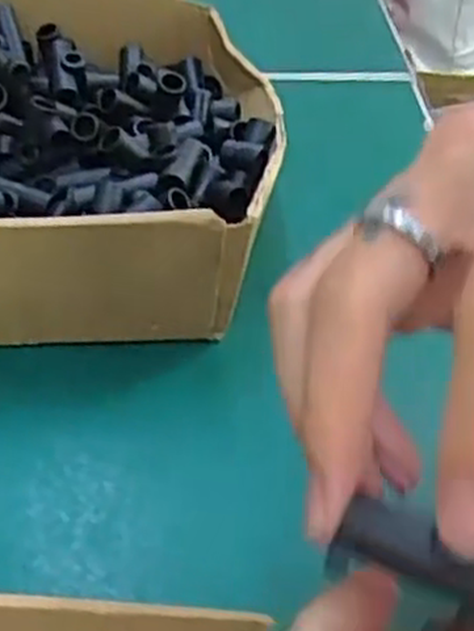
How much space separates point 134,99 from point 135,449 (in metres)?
0.194

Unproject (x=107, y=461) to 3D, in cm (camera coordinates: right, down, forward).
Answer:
(-5.2, 5.8, 34.4)

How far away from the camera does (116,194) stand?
38.3cm

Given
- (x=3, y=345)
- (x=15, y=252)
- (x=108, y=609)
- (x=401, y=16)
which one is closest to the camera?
(x=108, y=609)

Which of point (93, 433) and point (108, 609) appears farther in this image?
point (93, 433)

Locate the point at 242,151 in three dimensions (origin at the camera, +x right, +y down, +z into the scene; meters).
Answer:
(0.002, -0.076, 0.415)

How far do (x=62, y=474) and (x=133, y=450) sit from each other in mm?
31

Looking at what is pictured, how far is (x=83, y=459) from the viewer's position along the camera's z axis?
342mm

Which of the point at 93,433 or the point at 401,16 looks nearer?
the point at 93,433

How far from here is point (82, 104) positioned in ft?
1.510

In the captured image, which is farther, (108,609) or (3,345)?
(3,345)

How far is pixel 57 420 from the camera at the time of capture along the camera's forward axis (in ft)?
1.163

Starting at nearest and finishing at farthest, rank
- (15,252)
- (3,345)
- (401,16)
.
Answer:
1. (15,252)
2. (3,345)
3. (401,16)

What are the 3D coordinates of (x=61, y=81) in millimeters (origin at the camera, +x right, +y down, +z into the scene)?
(-92, -121, 453)

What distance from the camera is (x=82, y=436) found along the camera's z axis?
350mm

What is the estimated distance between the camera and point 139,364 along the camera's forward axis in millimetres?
384

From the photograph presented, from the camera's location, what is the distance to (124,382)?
0.376m

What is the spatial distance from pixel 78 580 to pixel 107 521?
0.086 ft

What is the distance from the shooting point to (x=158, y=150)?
1.329 ft

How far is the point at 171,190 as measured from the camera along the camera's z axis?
37.8 centimetres

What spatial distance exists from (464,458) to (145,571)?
0.574 feet

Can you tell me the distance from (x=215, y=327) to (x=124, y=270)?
0.059m
